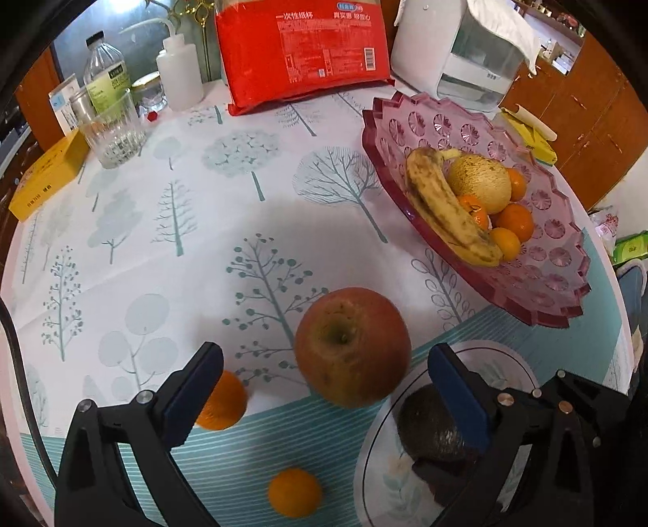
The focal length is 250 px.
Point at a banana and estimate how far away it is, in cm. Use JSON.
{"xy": [444, 207], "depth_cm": 16.3}
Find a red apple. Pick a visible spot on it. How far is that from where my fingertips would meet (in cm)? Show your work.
Where the fingertips would meet: at (322, 339), depth ≈ 13.1 cm
Red apple: at (351, 345), depth ≈ 11.3 cm
Ahead = object depth − fingertip depth = 11.3 − 13.1 = -1.8 cm
Right of the fingertips ≈ 1.4 cm
Down from the fingertips ≈ -0.1 cm
Total distance = √(ahead² + right² + down²) = √((-1.8)² + 1.4² + (-0.1)²) = 2.3 cm
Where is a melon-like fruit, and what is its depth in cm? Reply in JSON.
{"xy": [482, 183], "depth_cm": 18.2}
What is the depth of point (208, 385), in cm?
9.3
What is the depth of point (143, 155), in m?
0.229
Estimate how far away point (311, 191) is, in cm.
21.9
